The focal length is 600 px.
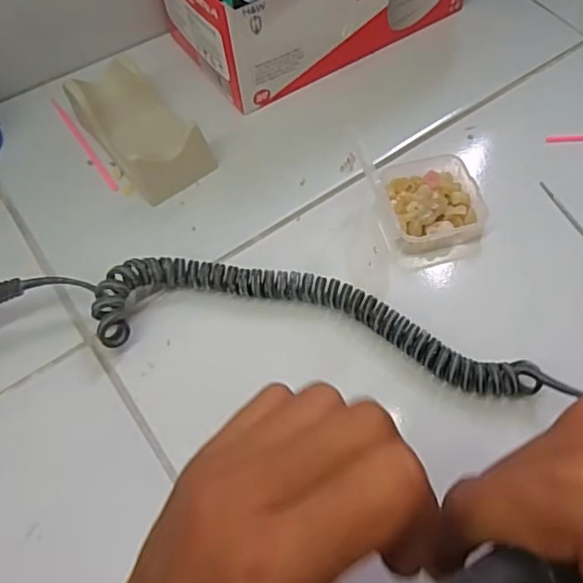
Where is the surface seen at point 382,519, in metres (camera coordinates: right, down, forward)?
(0.026, 0.062, 0.173)

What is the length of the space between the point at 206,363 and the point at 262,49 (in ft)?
0.618

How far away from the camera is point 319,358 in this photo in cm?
31.7

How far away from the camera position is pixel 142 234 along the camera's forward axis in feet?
1.183

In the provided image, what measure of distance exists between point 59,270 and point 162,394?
0.314 feet

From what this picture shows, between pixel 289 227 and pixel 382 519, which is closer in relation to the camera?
pixel 382 519

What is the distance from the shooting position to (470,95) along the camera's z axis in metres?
0.398

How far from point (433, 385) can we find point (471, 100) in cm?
20.9

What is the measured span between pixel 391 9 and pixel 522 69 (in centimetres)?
10.5

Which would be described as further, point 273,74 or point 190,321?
point 273,74

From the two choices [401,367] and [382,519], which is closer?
[382,519]

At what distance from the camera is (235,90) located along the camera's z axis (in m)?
0.380

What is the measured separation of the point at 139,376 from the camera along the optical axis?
0.321m

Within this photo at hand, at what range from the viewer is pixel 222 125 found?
39.4 centimetres

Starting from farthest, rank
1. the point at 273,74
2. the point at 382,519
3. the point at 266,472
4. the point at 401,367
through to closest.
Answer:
the point at 273,74 → the point at 401,367 → the point at 266,472 → the point at 382,519

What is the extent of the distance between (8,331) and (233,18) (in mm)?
205

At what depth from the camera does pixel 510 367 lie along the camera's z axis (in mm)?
293

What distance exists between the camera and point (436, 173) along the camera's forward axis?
35.9cm

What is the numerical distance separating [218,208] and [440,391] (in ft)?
0.552

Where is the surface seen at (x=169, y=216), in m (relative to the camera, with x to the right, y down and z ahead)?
(-0.070, -0.046, 0.366)

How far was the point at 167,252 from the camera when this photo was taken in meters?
0.352

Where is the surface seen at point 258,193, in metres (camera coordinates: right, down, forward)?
(-0.019, -0.062, 0.374)

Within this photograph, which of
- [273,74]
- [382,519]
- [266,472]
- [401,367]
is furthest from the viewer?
[273,74]
